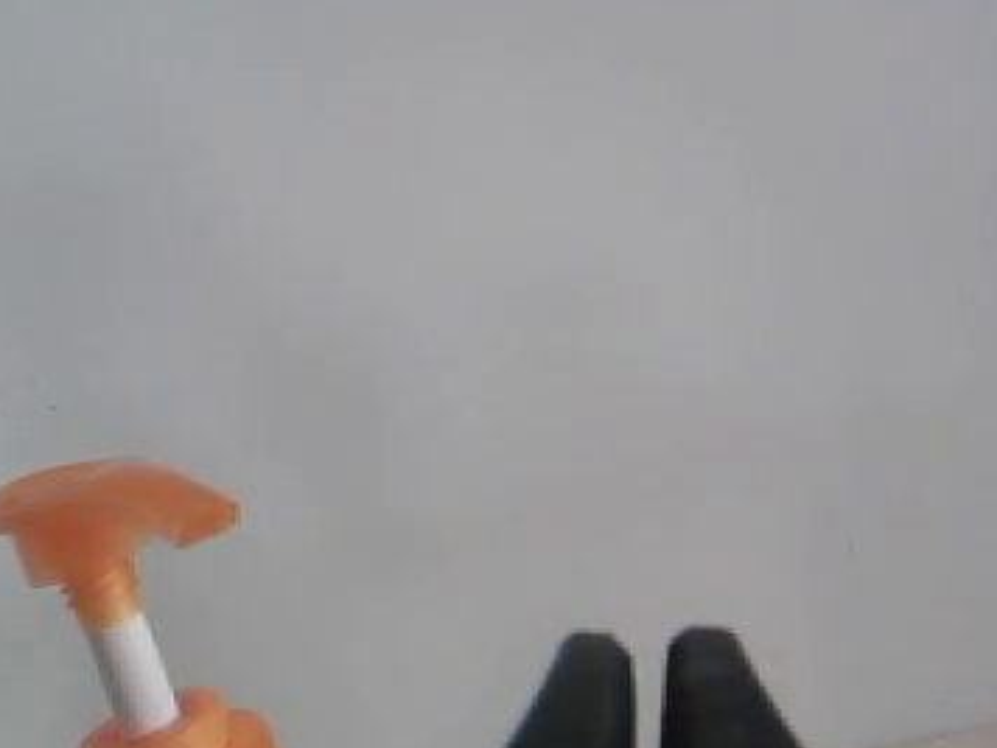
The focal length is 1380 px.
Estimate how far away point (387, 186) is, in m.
0.58
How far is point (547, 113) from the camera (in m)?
0.56
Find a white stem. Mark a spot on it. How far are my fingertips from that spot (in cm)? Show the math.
Where the fingertips would meet: pixel (649, 722), depth ~ 12.0 cm
White stem: pixel (130, 656), depth ~ 22.5 cm
Ahead = object depth - fingertip depth = 22.5 - 12.0 = 10.5 cm
Right of the fingertips ~ -8.5 cm
Down from the fingertips ~ 1.7 cm
Distance = sqrt(ahead**2 + right**2 + down**2) = sqrt(10.5**2 + (-8.5)**2 + 1.7**2) = 13.6 cm
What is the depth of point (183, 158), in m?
0.58
